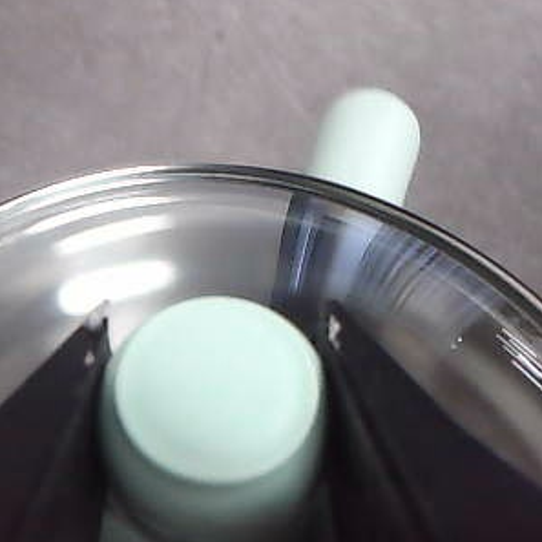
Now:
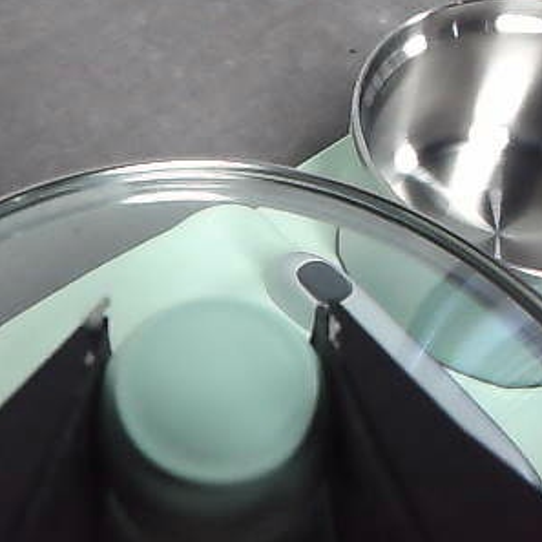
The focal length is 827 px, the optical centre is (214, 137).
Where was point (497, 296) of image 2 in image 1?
moved
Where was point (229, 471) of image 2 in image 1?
moved
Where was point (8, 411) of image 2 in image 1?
on the gripper
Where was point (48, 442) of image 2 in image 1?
on the gripper
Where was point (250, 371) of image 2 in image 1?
moved
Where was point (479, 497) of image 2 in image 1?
on the gripper
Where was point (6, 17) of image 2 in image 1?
out of view
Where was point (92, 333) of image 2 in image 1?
on the gripper
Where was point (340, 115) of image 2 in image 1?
out of view
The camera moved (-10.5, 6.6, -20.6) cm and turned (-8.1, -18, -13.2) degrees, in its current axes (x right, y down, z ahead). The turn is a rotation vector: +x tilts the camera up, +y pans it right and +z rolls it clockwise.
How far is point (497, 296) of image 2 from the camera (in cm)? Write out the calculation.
Match in image 1: it moved, so can't triangulate
Depth by eye ≈ 16.9 cm
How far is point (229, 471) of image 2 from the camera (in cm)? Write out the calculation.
Match in image 1: it moved, so can't triangulate
Depth by eye ≈ 9.4 cm
